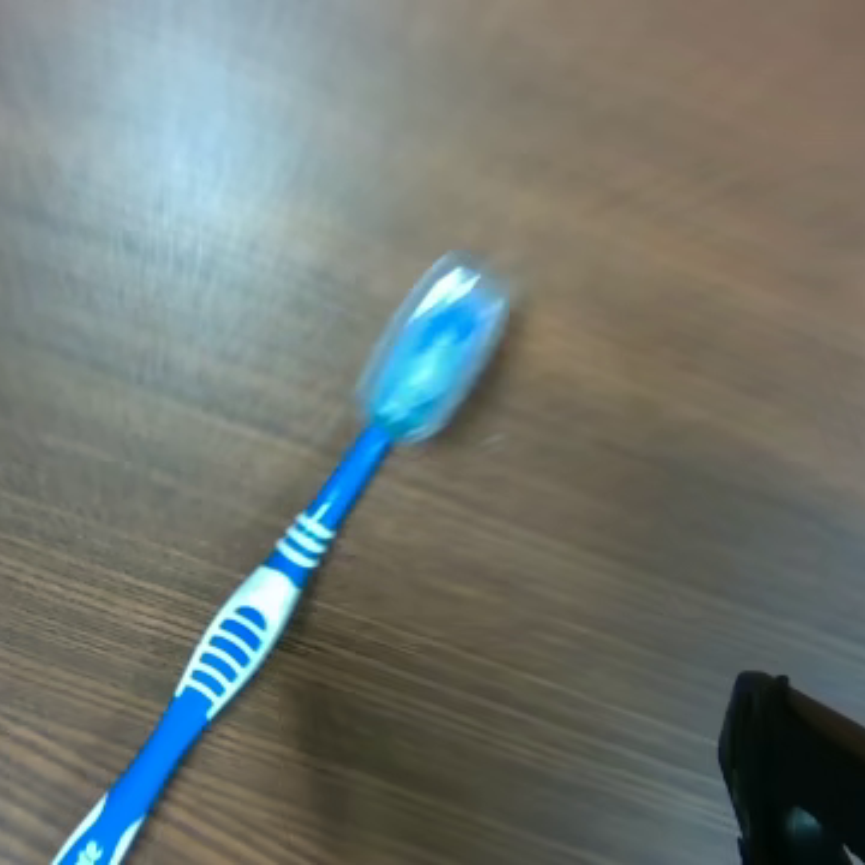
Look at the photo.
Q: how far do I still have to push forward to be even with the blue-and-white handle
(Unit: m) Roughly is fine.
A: ~0.06 metres.
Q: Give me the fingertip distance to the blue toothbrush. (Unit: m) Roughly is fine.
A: ~0.07 metres.
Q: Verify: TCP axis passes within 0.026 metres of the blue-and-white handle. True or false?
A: False.
